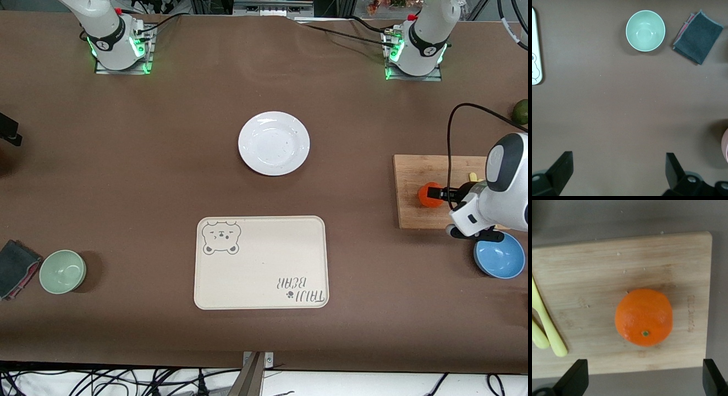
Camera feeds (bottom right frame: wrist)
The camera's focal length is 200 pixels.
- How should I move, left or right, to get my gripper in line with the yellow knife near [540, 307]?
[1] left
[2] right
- [1]
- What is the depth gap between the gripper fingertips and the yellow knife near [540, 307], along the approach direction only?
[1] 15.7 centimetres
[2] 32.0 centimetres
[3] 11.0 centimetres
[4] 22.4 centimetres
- [3]
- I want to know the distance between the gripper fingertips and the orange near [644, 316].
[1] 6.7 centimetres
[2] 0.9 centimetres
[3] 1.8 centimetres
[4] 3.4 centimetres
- [1]
